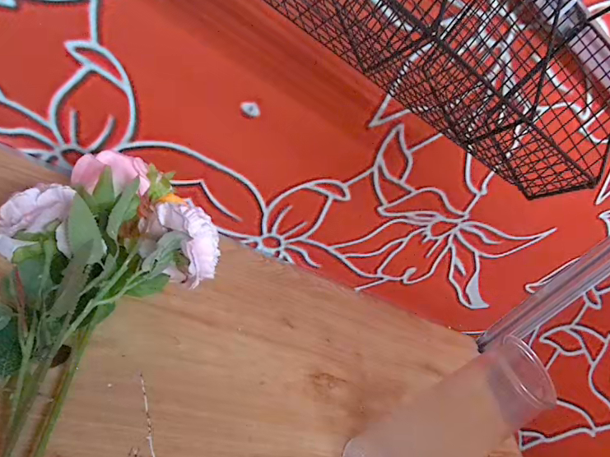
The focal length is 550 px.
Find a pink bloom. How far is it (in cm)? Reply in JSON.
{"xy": [100, 161], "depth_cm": 45.9}
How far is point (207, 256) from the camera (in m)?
0.47
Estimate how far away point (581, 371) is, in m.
0.85
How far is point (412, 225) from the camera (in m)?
0.72
